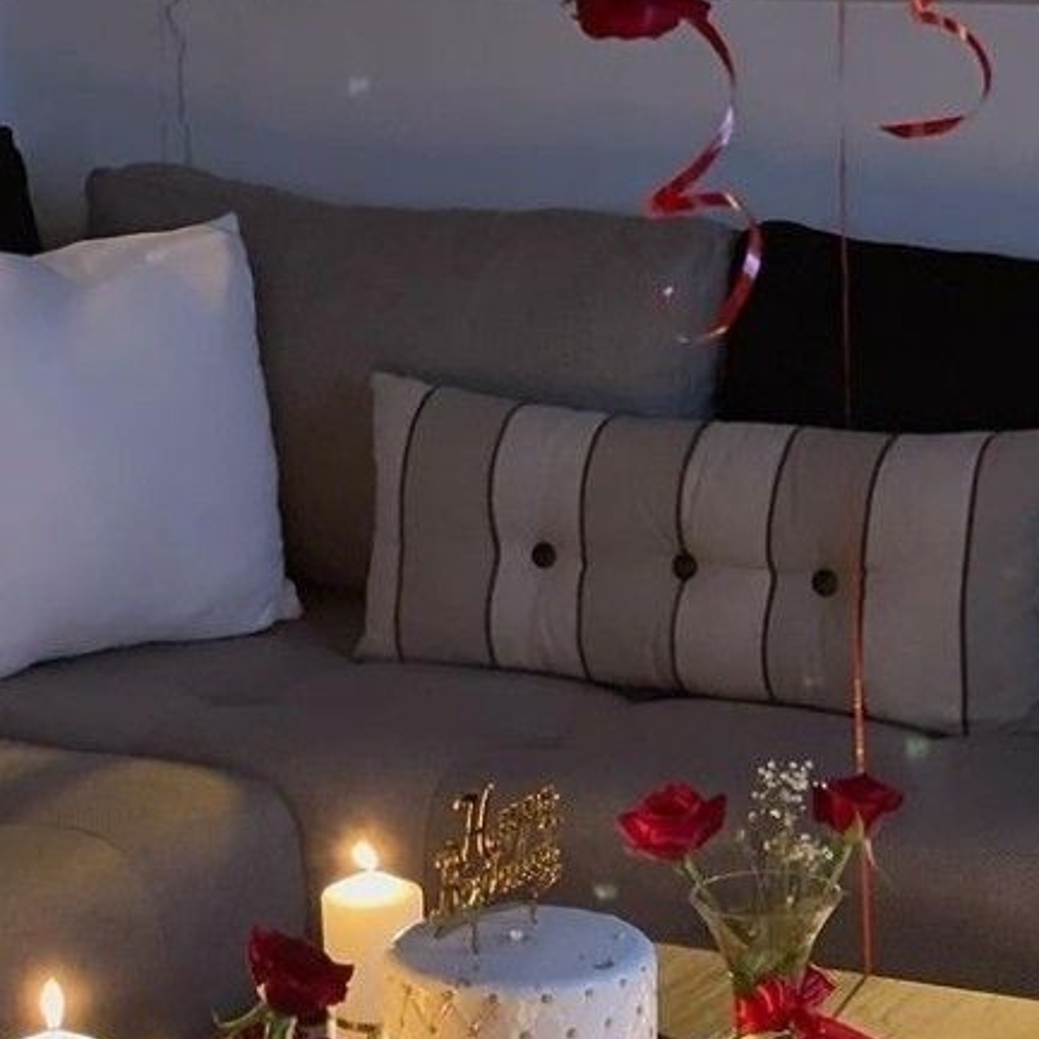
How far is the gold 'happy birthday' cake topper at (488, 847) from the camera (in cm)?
202.9
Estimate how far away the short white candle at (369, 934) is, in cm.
214.3
